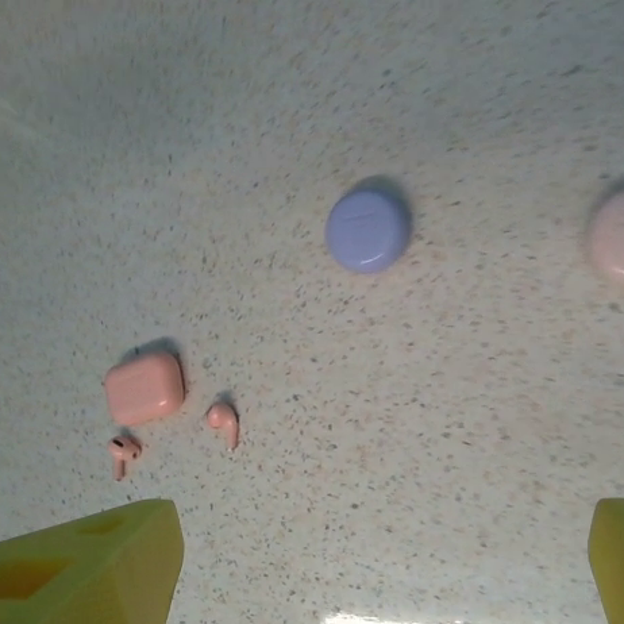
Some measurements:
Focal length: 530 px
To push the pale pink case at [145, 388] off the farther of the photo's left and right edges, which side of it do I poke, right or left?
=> left
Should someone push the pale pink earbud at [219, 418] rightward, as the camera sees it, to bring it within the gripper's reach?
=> yes
